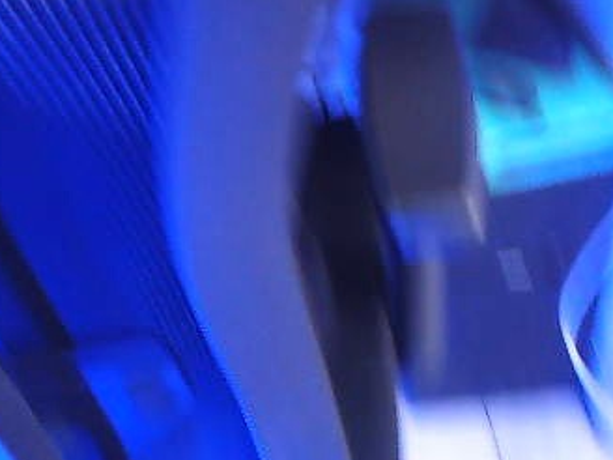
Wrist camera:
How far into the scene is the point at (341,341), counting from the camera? 65.4 cm
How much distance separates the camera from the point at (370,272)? 69.1 cm
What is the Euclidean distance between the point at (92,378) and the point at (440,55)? 31.5 cm
